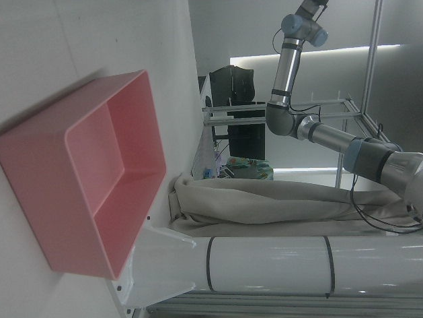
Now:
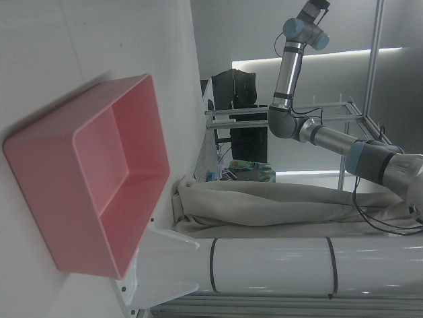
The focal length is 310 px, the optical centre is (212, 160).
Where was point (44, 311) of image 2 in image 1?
[37, 312]
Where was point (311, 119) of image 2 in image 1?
[309, 116]
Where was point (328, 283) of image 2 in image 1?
[325, 283]
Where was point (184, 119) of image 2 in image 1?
[181, 116]
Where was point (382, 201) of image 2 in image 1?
[379, 199]
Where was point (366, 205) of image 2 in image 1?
[364, 203]
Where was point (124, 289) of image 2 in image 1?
[119, 288]
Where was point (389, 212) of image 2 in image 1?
[386, 210]
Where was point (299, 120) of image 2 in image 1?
[297, 117]
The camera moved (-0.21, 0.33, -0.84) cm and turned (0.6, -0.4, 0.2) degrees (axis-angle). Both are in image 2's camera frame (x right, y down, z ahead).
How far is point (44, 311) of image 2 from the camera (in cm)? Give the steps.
In image 1: (37, 312)
Lens distortion: small
Without the rotation = (37, 312) rotated by (-0.6, 0.4, -0.2) degrees = (39, 316)
Disparity in x = 39 - 44 = -5 px, too small to triangulate
Depth by eye ≈ 42.5 cm
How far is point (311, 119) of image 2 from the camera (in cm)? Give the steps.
In image 1: (309, 116)
Lens distortion: small
Without the rotation = (309, 116) rotated by (-0.6, 0.4, -0.2) degrees = (311, 119)
Disparity in x = 311 - 311 = 0 px, too small to triangulate
Depth by eye ≈ 119.9 cm
